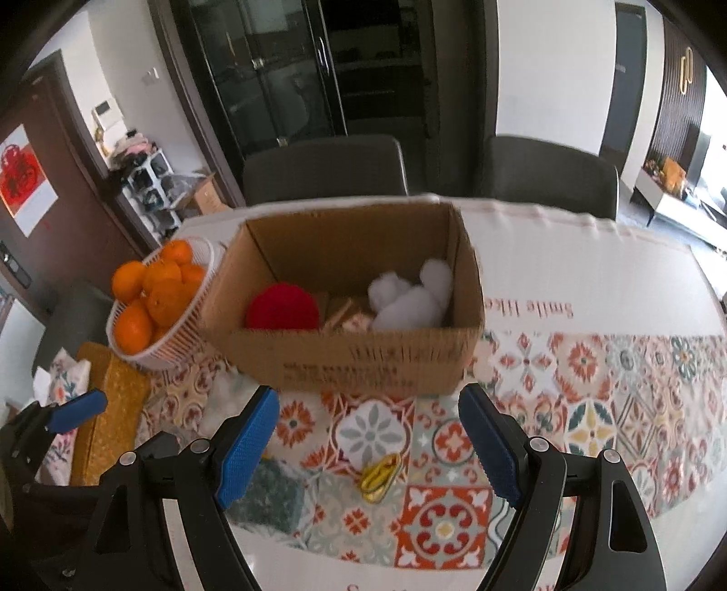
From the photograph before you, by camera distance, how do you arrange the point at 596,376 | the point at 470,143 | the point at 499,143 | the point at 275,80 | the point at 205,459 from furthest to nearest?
the point at 470,143 → the point at 275,80 → the point at 499,143 → the point at 596,376 → the point at 205,459

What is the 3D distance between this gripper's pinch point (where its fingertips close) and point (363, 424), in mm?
187

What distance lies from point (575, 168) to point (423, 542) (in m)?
0.724

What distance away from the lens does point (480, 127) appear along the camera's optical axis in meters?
1.029

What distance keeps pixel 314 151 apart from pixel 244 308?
15.30 inches

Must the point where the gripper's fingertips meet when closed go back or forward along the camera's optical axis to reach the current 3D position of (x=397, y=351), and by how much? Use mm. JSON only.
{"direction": "forward", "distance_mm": 69}

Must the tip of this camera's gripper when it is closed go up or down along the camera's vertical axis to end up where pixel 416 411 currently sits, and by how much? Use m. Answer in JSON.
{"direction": "down", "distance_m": 0.073}

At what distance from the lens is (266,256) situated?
32.8cm

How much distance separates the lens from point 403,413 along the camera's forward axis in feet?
0.971

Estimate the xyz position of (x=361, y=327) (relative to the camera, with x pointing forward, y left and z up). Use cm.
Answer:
(31.9, 0.8, -1.6)

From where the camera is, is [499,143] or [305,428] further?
[499,143]

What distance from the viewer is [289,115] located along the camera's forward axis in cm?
115.2

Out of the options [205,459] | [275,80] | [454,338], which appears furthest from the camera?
[275,80]

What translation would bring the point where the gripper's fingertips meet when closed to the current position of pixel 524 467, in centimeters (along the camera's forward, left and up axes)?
(-6.4, -4.6, -1.0)

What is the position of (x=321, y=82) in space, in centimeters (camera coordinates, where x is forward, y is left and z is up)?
(98.8, 22.3, 109.6)

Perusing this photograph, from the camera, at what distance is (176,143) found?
1156 mm

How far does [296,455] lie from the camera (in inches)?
11.07

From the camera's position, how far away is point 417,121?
2.482m

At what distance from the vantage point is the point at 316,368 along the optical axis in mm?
242

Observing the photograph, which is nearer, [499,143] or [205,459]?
[205,459]

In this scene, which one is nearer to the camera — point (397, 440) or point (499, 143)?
point (397, 440)

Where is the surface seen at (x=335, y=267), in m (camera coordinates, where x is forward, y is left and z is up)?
(0.338, 0.040, 0.055)

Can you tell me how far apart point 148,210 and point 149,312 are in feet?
5.486

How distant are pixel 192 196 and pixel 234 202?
30.5cm

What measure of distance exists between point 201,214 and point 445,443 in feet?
5.693

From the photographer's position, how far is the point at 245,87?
99.9cm

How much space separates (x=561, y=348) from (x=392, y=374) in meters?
0.243
